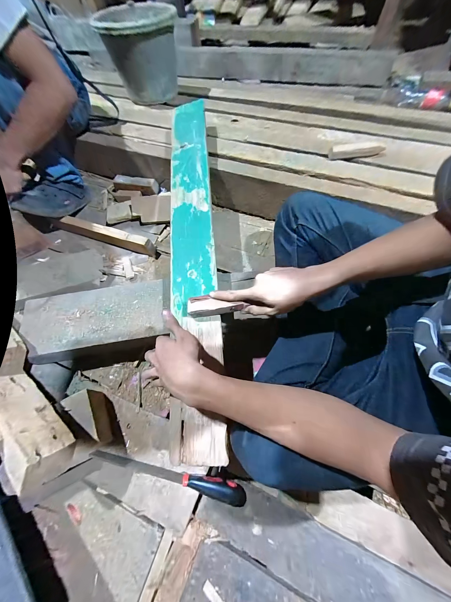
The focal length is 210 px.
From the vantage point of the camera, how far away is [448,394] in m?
0.22

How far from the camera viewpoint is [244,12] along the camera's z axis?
1.31m

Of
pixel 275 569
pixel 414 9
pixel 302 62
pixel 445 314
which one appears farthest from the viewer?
pixel 414 9

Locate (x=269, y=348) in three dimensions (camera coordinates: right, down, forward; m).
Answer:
(0.112, 0.120, 0.527)

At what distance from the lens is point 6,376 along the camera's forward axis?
1.318 feet

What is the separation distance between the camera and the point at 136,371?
510 millimetres

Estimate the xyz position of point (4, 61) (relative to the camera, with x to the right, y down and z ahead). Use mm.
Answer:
(-451, -487, 423)

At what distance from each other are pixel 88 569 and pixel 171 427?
25.5cm

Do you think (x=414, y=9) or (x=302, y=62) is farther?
(x=414, y=9)

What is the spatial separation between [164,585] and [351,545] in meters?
0.34

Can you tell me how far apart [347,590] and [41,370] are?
0.76m

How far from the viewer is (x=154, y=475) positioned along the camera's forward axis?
0.41 metres

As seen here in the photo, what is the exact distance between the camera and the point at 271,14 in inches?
53.47

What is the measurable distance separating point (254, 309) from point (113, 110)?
0.98 m

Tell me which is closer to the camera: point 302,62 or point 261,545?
point 261,545

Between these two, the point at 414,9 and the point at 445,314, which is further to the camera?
the point at 414,9

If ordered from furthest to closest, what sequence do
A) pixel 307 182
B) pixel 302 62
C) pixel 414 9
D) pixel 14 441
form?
pixel 414 9 → pixel 302 62 → pixel 307 182 → pixel 14 441

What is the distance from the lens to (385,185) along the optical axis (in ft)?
1.84

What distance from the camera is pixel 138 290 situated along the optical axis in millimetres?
508

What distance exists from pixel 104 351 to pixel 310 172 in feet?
2.44

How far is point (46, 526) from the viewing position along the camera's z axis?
0.40 meters

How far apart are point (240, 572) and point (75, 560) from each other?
296 millimetres

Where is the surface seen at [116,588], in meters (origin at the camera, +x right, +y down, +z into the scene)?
(-0.189, 0.499, 0.361)
